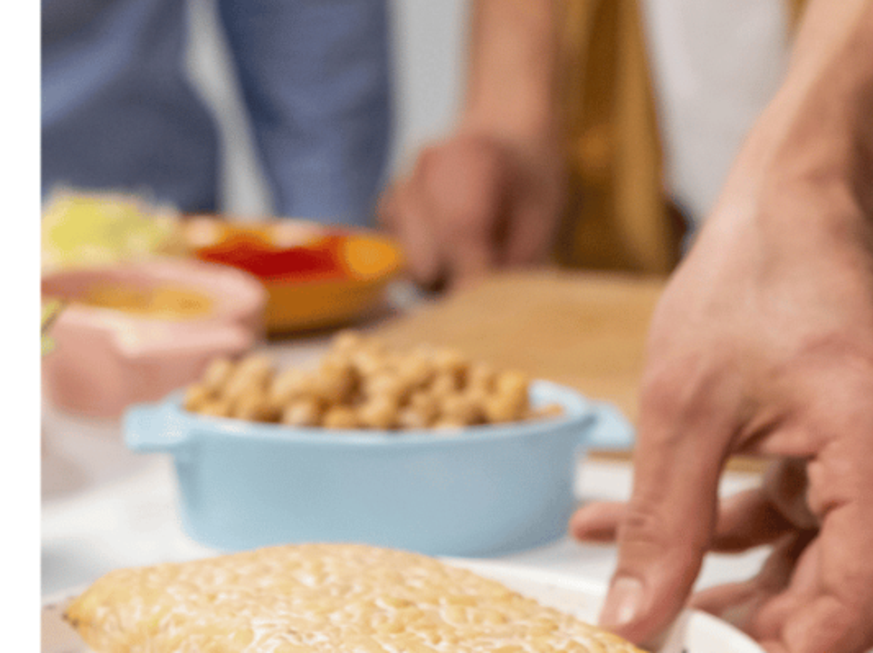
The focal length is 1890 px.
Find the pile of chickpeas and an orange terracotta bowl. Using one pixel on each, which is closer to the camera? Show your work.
Pile of chickpeas: at (366, 391), depth ≈ 64.5 cm
Orange terracotta bowl: at (300, 265), depth ≈ 105.1 cm
Comparison: 64.5 < 105.1
Closer to the camera: pile of chickpeas
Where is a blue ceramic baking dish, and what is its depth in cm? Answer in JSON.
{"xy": [382, 477], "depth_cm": 61.3}
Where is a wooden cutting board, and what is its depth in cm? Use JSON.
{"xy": [585, 331], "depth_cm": 98.5}
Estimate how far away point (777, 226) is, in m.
0.560
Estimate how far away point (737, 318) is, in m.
0.551
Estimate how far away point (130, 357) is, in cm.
78.5
